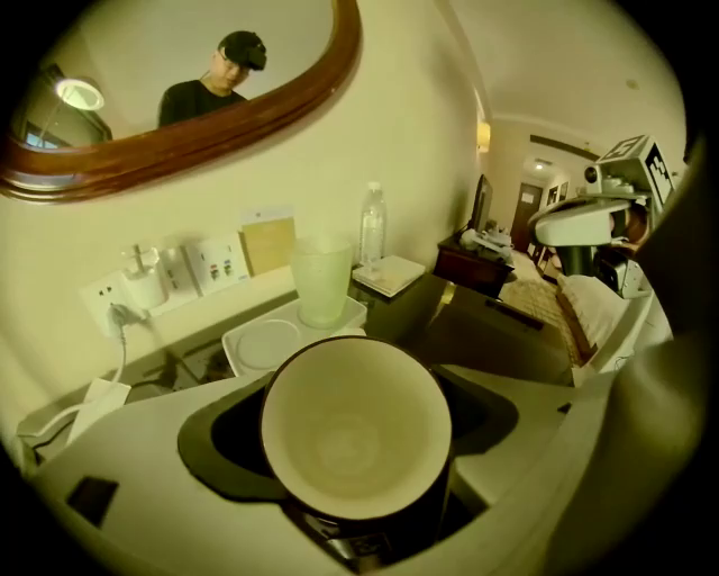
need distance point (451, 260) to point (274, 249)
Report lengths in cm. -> 108.0
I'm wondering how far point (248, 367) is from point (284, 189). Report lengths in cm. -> 29.0
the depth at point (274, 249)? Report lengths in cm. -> 30.5
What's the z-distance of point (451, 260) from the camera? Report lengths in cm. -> 102.9
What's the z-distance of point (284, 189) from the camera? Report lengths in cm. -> 27.5
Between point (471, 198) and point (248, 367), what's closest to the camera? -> point (248, 367)
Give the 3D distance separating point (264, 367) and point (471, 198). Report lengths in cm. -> 226.4
